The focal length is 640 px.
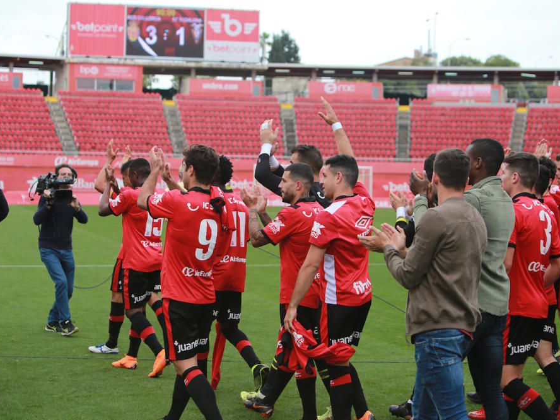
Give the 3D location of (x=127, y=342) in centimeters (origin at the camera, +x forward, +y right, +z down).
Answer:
(812, -194, 168)

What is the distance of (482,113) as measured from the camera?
40.9m

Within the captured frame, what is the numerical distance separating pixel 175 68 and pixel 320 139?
452 inches

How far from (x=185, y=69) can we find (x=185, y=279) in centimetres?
3970

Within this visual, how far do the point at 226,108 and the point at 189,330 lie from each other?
3580 cm

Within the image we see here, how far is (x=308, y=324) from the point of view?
564 cm

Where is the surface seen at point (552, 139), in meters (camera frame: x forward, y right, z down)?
(38.59, 16.22, -4.18)

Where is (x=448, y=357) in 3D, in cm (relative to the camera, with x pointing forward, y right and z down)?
(386, 100, 88)

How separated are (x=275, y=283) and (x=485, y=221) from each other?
8.23 metres

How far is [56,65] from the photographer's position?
4242cm

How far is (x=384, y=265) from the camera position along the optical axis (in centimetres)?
1454

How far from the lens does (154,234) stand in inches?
280

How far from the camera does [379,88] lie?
142 ft

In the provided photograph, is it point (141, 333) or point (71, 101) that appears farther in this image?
point (71, 101)

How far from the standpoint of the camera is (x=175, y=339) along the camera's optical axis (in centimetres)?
503

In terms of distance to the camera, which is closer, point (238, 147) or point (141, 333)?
point (141, 333)

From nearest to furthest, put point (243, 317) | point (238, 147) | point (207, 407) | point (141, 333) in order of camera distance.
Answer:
point (207, 407), point (141, 333), point (243, 317), point (238, 147)

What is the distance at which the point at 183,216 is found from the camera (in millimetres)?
4986

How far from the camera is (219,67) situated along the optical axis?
42363mm

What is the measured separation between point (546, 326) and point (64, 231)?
6006 mm

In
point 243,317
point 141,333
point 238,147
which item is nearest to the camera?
point 141,333

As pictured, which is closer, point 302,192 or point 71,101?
point 302,192

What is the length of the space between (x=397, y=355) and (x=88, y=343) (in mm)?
3802
